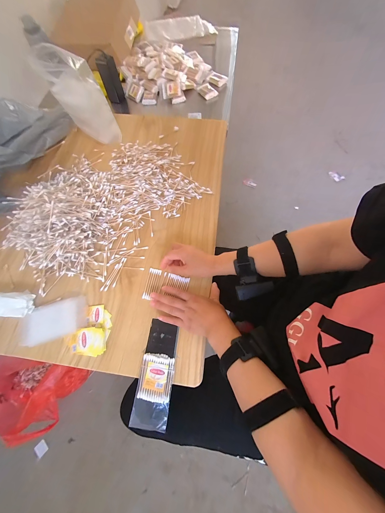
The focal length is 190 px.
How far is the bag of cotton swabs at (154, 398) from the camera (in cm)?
34.8
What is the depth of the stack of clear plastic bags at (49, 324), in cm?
40.0
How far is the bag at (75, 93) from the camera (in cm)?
52.6
